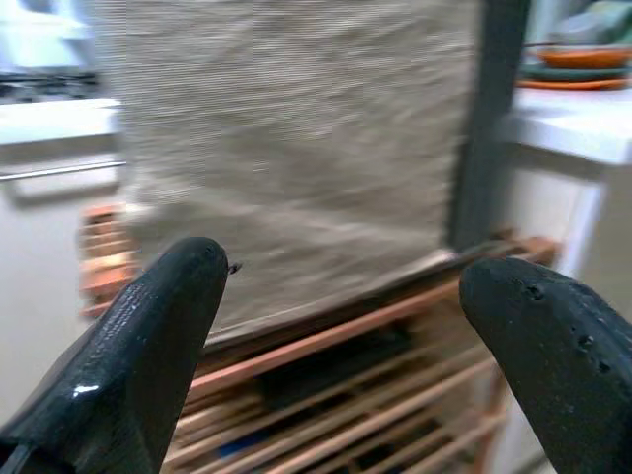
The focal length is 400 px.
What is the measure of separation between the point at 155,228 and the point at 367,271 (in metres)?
0.201

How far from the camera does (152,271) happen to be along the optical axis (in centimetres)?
7.5

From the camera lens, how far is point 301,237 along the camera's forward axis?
346 mm

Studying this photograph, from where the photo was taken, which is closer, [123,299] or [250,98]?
[123,299]

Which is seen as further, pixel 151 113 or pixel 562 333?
pixel 151 113

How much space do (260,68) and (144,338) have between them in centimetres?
25.1

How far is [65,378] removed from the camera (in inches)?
2.16

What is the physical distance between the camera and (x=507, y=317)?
0.083 metres

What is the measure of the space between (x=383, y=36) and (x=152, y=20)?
16.4 centimetres

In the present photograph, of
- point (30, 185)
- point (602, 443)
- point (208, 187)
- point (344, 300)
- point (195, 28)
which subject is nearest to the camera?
point (602, 443)

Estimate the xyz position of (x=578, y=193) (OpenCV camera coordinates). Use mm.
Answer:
(348, -52, 531)

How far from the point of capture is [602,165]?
0.497 m

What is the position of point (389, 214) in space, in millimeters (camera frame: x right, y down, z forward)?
(70, -16, 382)

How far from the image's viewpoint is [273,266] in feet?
1.129

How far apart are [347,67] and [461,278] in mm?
240

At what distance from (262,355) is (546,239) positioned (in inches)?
17.72

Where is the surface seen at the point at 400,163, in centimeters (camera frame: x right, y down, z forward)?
(7.6, -6.2, 36.2)

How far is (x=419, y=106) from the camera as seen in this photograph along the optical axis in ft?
1.133

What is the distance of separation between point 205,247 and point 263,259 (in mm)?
247

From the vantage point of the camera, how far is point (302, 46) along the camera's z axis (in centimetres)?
28.2

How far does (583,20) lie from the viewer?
855 mm

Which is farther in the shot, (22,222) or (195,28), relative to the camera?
(22,222)

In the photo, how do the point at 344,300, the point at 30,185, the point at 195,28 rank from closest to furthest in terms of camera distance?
the point at 195,28, the point at 344,300, the point at 30,185
